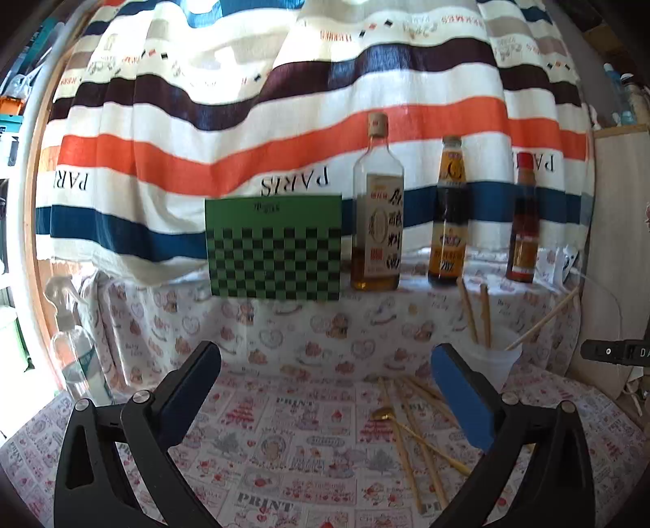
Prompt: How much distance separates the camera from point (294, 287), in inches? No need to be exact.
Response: Roughly 12in

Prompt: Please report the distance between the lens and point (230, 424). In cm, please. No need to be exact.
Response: Roughly 26cm

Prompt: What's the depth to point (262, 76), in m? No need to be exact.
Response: Roughly 0.34m

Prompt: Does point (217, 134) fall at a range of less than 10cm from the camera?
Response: No

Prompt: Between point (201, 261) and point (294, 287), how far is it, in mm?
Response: Roughly 194mm

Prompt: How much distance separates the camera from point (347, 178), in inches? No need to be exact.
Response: Roughly 15in

